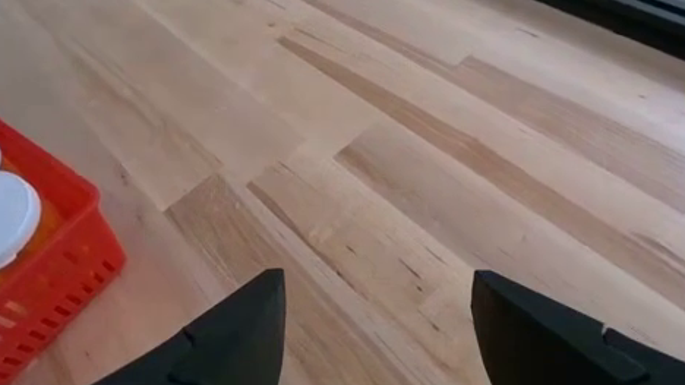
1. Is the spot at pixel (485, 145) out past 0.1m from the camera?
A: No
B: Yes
B
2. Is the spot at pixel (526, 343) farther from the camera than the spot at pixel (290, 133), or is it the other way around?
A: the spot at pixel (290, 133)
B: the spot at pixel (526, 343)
A
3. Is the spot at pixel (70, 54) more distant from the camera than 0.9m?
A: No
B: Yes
A
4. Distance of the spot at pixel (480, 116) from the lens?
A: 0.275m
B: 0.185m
A
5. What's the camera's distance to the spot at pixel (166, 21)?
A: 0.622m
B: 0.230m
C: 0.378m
C
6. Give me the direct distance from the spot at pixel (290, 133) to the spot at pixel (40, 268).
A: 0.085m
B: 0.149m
B
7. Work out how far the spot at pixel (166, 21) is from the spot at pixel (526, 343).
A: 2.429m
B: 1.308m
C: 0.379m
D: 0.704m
C
